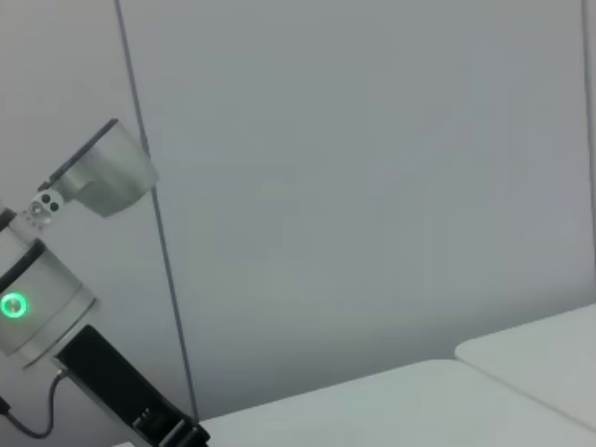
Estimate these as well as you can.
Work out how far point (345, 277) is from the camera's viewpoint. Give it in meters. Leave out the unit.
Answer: 0.853
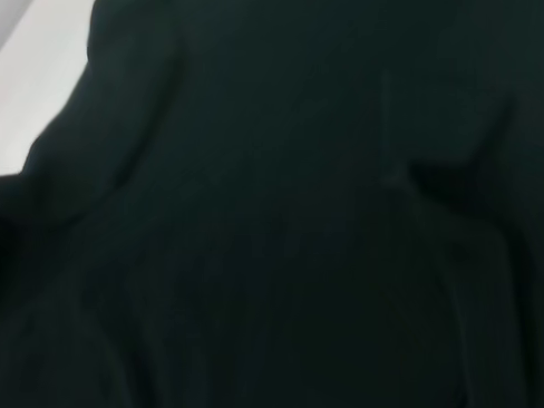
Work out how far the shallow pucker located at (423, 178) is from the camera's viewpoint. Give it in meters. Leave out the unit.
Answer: 0.274
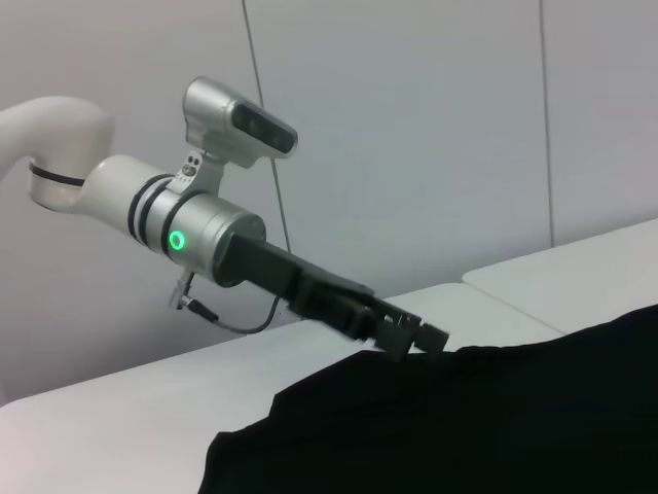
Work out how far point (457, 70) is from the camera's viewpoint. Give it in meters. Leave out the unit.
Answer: 0.827
